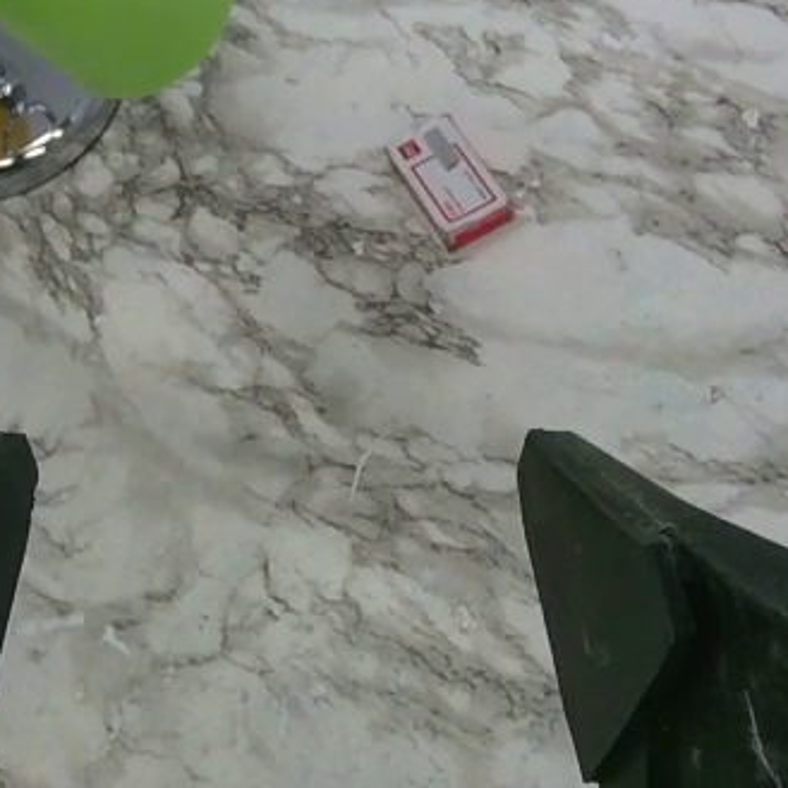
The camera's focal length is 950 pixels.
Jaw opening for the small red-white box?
3.6 centimetres.

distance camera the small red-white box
46.3 centimetres.

